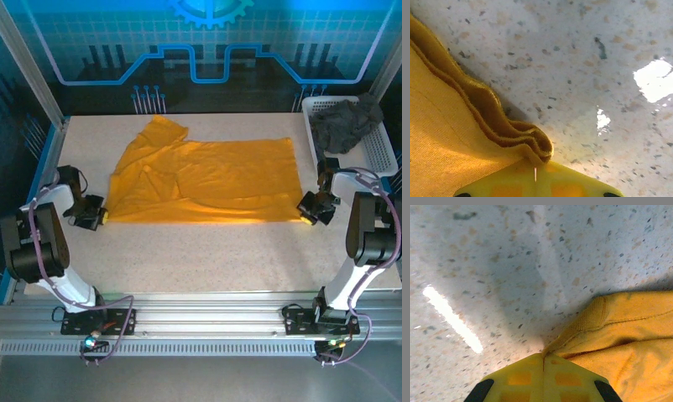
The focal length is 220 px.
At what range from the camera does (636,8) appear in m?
0.062

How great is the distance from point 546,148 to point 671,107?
0.048 meters

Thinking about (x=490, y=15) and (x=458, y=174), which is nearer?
(x=490, y=15)

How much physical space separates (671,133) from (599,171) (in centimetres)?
3.3

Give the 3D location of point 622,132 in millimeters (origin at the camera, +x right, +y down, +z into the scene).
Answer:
(31, 13, 85)

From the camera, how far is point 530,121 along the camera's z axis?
0.284 feet

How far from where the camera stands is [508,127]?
0.267 feet

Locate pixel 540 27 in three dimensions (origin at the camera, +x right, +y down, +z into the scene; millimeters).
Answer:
(0, -23, 68)

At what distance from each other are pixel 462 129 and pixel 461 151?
1.2 centimetres

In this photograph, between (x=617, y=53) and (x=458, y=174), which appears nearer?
(x=617, y=53)

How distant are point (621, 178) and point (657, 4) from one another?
2.82 inches

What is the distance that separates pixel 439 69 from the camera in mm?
74

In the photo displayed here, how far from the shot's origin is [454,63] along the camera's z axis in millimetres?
75

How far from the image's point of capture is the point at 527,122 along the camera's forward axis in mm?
87

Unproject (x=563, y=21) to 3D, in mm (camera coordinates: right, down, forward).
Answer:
(7, -24, 66)

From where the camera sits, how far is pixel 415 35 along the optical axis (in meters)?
0.069

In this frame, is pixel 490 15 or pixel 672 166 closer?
pixel 490 15

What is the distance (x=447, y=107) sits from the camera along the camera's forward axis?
78 millimetres

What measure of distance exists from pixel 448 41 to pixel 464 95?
0.020 m

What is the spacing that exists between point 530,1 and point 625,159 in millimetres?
72

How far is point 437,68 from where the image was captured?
74mm
